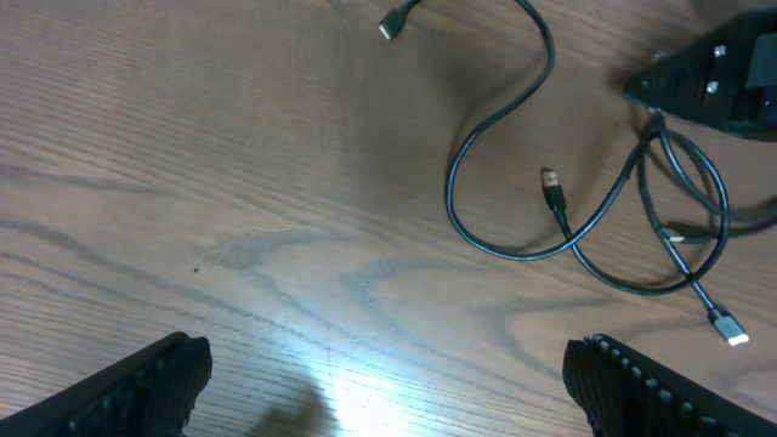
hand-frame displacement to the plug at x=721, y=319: 26.8 cm to the right; 14.0 cm down; 17.7 cm forward
